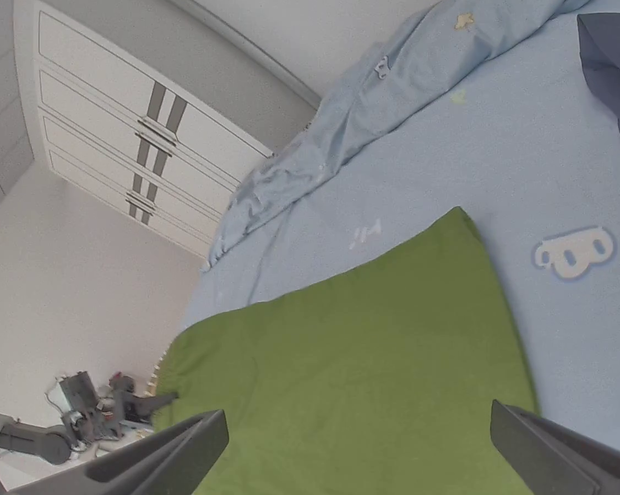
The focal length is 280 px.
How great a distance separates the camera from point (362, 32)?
1191 millimetres

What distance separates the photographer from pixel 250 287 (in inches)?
23.91

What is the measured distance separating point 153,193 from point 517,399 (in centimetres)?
219.9

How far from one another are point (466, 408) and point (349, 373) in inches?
4.05

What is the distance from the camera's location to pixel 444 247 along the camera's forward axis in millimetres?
216

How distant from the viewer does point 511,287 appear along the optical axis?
6.16 inches

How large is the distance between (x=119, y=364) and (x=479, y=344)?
12.098 ft

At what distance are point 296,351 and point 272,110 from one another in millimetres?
1381

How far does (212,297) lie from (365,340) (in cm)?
76.6

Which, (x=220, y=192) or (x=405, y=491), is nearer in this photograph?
(x=405, y=491)

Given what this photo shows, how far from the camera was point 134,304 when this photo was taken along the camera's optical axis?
265.7 centimetres

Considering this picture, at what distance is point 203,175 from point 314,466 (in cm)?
164.9

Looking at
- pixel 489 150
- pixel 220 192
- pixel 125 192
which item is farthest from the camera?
pixel 125 192

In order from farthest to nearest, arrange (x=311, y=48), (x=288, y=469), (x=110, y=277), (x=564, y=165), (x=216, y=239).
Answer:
1. (x=110, y=277)
2. (x=311, y=48)
3. (x=216, y=239)
4. (x=288, y=469)
5. (x=564, y=165)

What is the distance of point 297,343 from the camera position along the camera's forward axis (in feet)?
1.006

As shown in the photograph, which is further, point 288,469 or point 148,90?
point 148,90

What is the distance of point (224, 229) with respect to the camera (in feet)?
3.414

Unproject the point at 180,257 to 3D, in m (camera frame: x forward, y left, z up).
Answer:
(2.592, 1.214, -0.081)

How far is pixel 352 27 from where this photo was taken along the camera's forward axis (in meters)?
1.183

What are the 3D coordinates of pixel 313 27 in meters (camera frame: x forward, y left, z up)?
(1.234, 0.015, 1.092)

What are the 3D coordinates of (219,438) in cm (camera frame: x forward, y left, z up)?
(8.4, 3.3, -6.4)

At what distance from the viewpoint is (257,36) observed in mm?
1340

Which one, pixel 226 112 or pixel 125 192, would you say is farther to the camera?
pixel 125 192
